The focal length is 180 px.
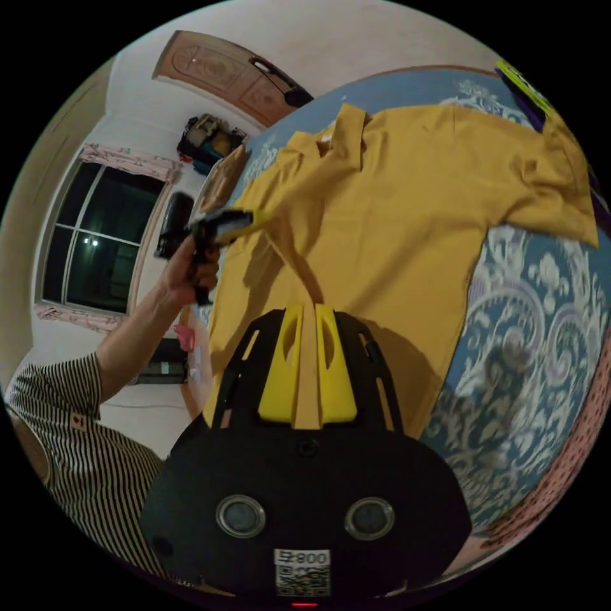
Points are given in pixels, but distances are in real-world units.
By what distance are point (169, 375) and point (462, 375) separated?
3952mm

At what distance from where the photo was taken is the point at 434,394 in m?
0.187

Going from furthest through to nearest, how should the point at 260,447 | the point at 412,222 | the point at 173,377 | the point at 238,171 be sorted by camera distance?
the point at 173,377 → the point at 238,171 → the point at 412,222 → the point at 260,447

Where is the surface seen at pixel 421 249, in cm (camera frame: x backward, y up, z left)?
(-22.3, 8.9, -16.7)

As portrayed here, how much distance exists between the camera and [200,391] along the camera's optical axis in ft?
8.274

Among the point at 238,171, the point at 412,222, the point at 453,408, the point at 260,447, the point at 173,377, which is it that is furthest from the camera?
the point at 173,377

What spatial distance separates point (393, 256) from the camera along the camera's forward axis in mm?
253

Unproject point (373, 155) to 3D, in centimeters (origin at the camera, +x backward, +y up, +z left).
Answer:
(-28.3, 33.3, -14.3)

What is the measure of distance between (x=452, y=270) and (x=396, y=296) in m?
0.090

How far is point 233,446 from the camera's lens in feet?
0.143

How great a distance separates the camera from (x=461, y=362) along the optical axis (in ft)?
0.590

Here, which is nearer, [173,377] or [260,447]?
[260,447]

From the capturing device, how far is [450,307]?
0.191 metres

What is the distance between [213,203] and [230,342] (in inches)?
36.55

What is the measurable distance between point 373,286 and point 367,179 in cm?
23.4

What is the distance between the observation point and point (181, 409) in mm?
2343

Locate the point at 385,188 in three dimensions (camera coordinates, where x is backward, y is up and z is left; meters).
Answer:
(-0.274, 0.232, -0.148)

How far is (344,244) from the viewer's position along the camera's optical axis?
0.322 m

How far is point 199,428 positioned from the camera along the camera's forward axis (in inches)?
15.73

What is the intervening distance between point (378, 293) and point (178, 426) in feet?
10.816

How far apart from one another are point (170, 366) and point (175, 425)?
118.4cm

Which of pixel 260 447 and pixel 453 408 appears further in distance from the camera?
pixel 453 408
